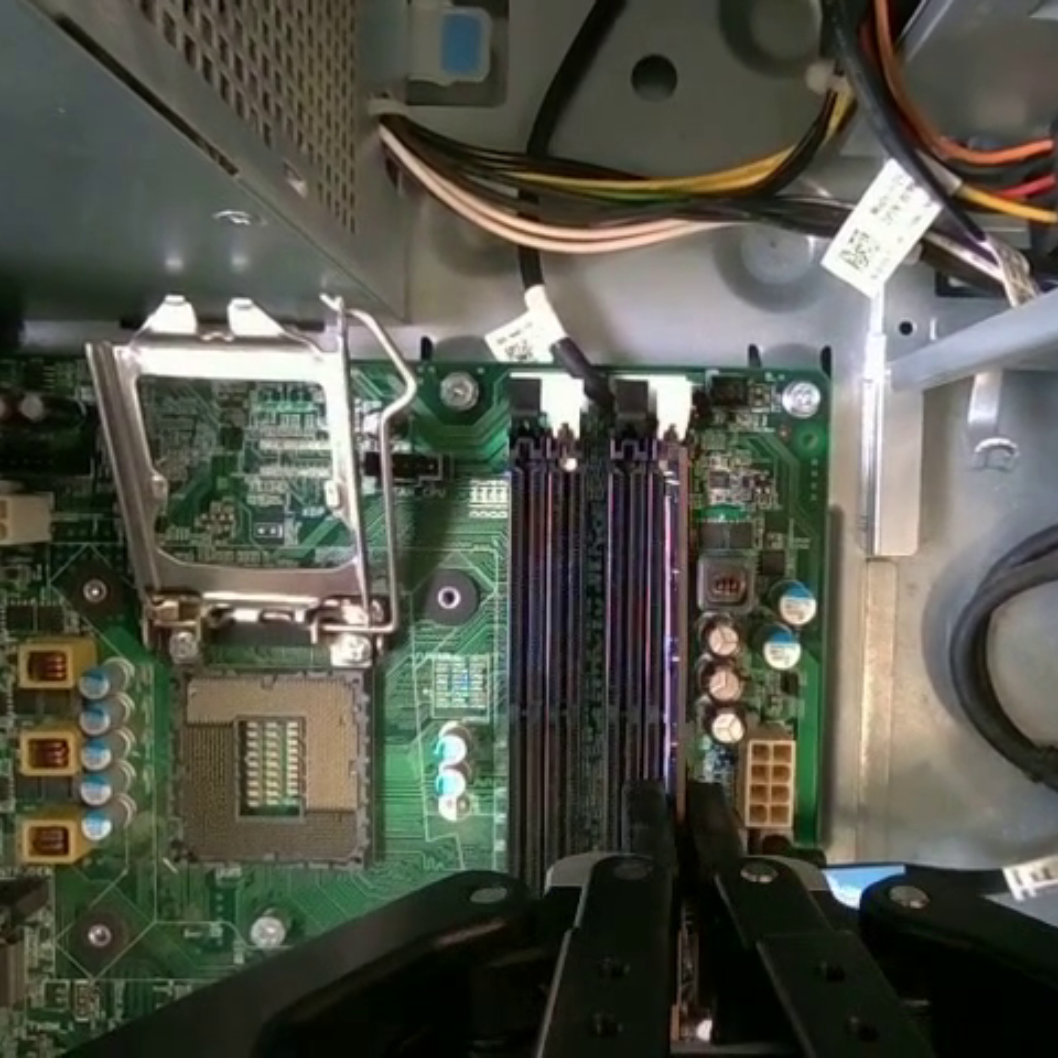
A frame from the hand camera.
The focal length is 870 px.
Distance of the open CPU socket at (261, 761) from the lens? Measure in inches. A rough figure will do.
7 inches

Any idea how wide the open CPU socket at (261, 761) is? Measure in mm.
40 millimeters

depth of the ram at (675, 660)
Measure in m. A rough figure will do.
0.17 meters

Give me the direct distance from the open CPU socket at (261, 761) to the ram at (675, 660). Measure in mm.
91 millimeters

